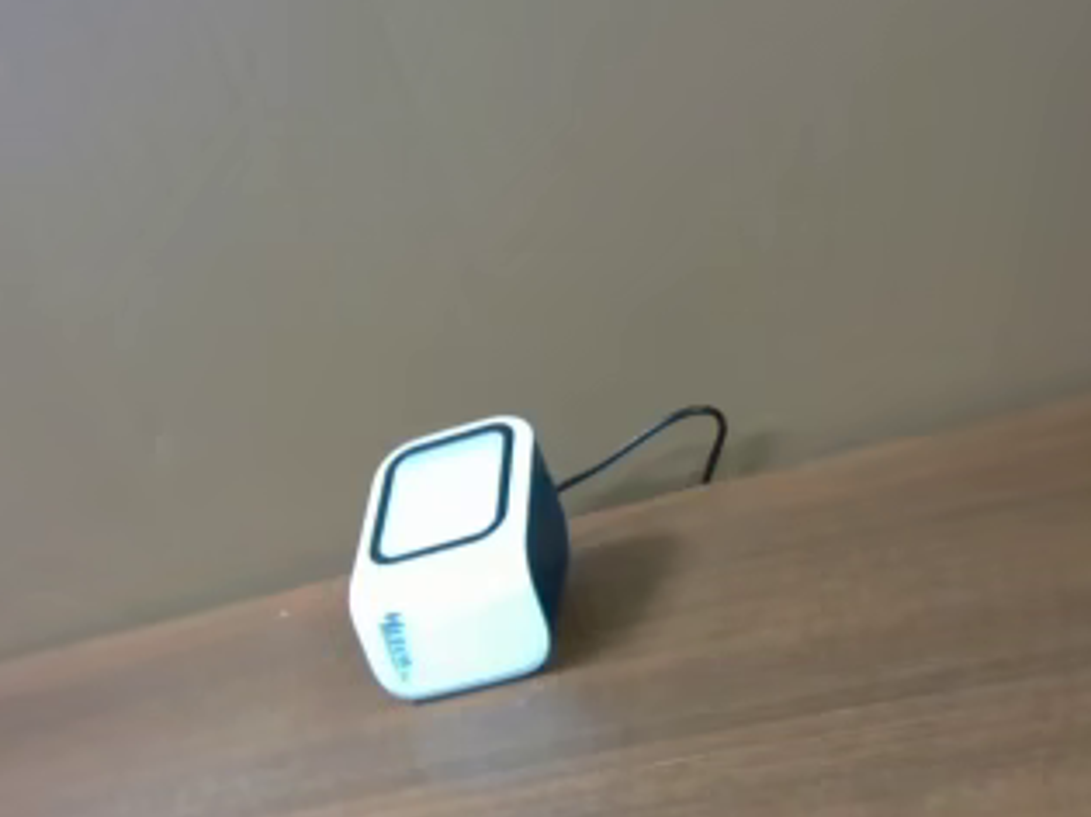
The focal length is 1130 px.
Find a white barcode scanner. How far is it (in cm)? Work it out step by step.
Pixel: (469, 541)
Edge pixels: (351, 584), (567, 533)
Size in pixels = √((567 − 351)² + (584 − 533)²) = 222 px
Physical size ≈ 10.4 cm
Distance from the camera = focal length × physical size / size in pixels = 1130 × 10.4 / 222 = 52.9 cm
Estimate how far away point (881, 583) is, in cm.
49.3
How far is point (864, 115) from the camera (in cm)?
56.4
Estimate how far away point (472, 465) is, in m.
0.55
